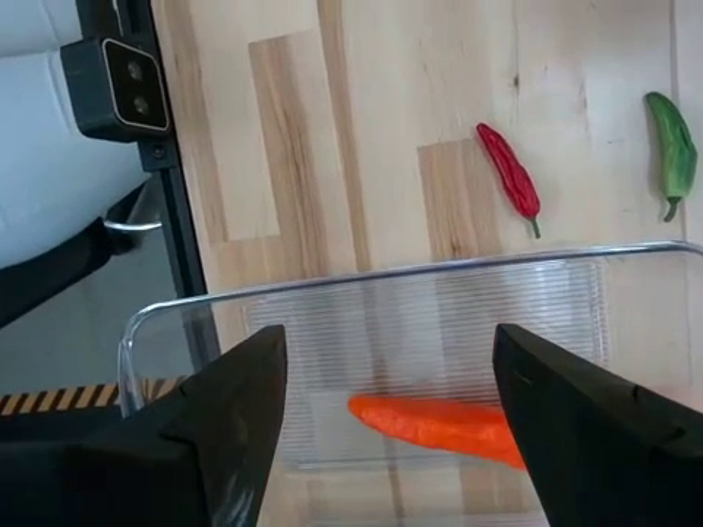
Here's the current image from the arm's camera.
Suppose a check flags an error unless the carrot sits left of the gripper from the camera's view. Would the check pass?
no
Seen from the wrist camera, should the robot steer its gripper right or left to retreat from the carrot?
left
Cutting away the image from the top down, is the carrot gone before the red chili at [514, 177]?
no
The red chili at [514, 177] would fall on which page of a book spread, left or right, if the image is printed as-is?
right
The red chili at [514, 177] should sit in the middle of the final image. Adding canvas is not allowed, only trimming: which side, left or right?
left
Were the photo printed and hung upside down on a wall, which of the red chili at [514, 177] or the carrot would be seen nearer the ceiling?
the carrot
